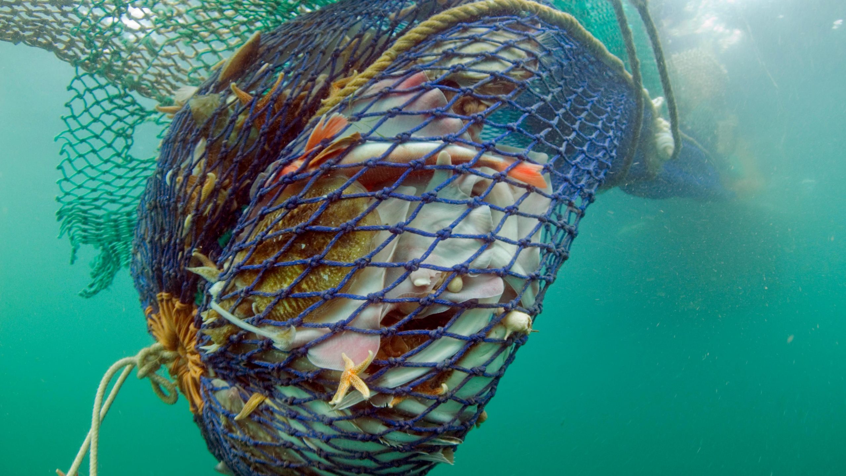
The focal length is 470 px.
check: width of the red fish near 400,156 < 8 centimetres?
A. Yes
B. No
A
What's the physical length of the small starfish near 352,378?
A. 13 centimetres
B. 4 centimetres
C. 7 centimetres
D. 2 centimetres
C
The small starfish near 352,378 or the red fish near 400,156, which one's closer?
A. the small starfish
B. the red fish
A
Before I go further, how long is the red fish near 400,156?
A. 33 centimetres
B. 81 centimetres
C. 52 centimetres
A
